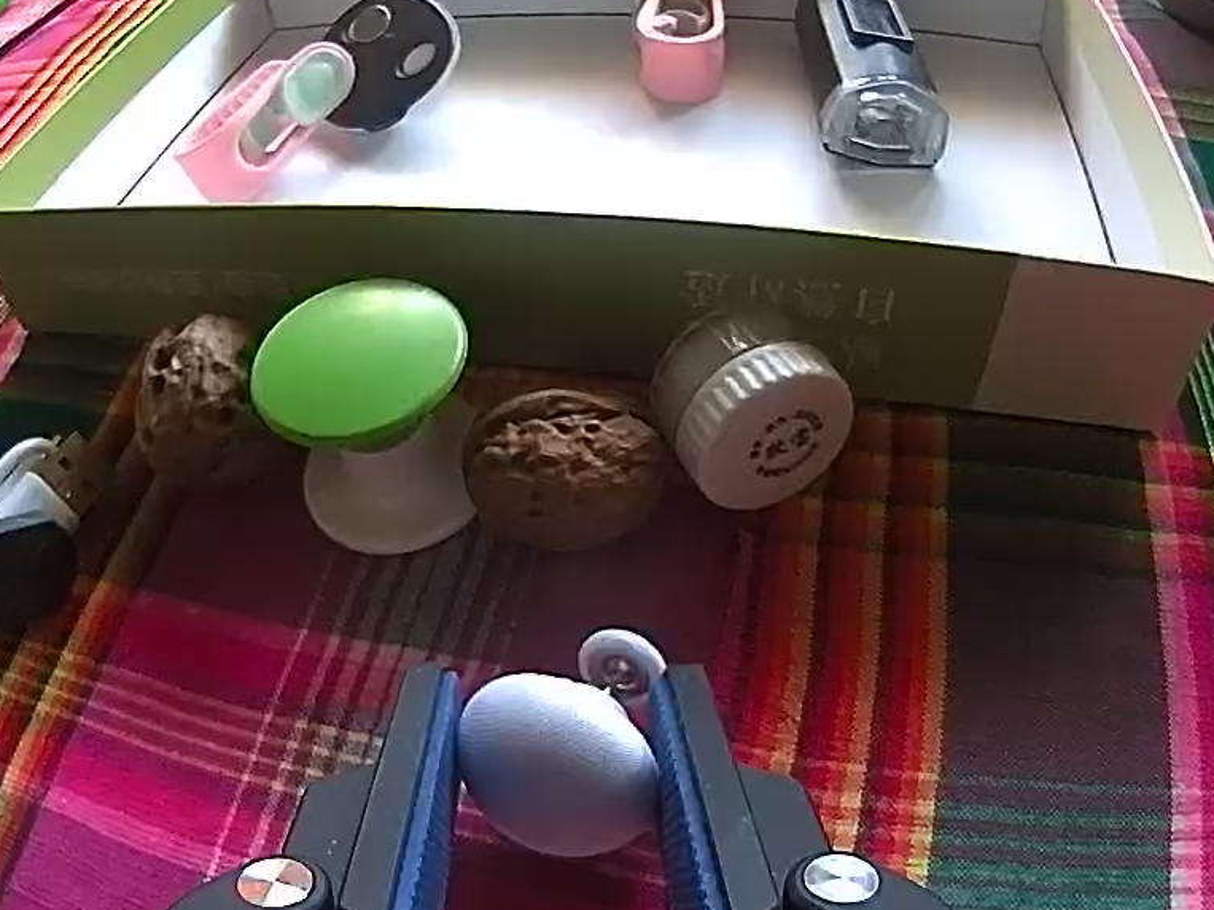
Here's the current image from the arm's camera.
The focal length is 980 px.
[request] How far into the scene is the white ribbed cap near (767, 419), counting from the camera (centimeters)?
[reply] 13.6
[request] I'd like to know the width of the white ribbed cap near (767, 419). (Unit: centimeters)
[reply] 2.6
